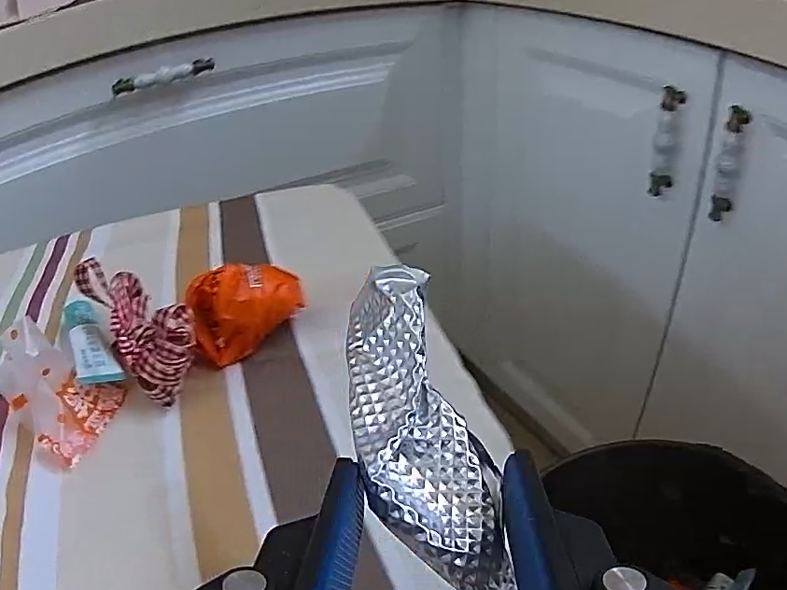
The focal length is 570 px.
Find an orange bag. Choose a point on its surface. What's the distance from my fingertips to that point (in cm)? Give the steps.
Where the fingertips would meet: at (431, 482), depth ≈ 13.1 cm
Orange bag: at (239, 302), depth ≈ 25.1 cm
Forward = object depth - fingertip depth = 25.1 - 13.1 = 12.0 cm
Right of the fingertips ≈ -8.8 cm
Down from the fingertips ≈ -4.9 cm
Straight-line distance = sqrt(forward^2 + right^2 + down^2) = sqrt(12.0^2 + (-8.8)^2 + (-4.9)^2) = 15.7 cm
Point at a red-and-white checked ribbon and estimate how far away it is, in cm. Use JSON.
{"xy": [156, 344], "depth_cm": 23.6}
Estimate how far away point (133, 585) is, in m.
0.165
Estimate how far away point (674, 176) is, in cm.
54.8
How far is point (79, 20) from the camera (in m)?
0.443
